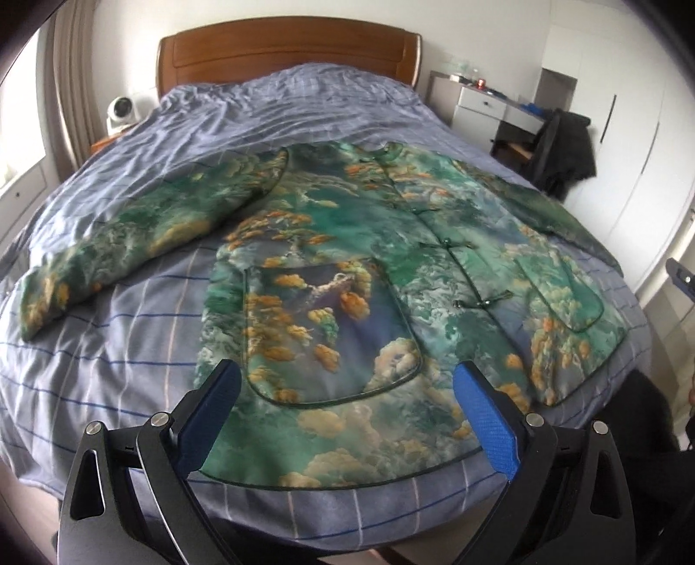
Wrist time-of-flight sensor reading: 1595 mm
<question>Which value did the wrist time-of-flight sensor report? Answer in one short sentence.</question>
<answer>The wrist time-of-flight sensor reported 1595 mm.</answer>
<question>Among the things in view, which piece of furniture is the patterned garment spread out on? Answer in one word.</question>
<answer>Bed</answer>
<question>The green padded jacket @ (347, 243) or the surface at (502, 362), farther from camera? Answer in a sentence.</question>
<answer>It would be the green padded jacket @ (347, 243).</answer>
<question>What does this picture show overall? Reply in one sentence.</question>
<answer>A bedroom is seen from a gripper's camera, with a green and orange patterned garment laid out flat on a bed with checked bedding and a wooden headboard.</answer>
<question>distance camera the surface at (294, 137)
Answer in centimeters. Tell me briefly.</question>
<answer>Roughly 59.6 centimeters from the viewpoint.</answer>
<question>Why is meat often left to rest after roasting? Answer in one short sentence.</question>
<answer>Resting helps the meat keep its juices when it is cut.</answer>
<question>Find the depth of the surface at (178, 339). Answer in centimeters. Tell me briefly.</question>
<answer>Close to 20.8 centimeters.</answer>
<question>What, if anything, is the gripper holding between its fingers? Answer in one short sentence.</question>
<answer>The gripper isn't holding anything.</answer>
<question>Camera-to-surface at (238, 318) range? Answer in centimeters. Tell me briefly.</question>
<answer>Maybe 21.0 centimeters.</answer>
